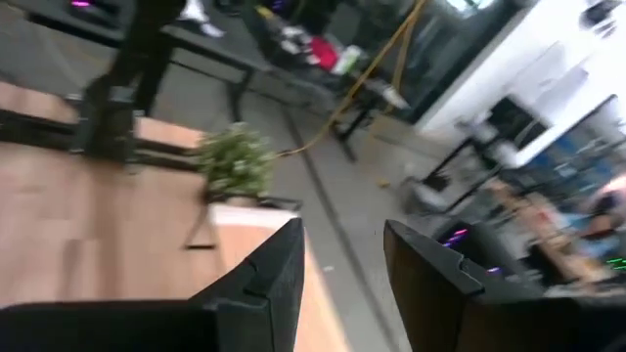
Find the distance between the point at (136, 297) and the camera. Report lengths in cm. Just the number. 54.8
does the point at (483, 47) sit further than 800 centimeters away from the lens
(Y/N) N
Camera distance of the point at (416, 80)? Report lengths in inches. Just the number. 196.0
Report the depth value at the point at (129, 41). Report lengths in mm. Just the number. 586
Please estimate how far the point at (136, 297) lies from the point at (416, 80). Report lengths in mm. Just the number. 5100
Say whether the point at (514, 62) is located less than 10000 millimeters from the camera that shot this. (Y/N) Y
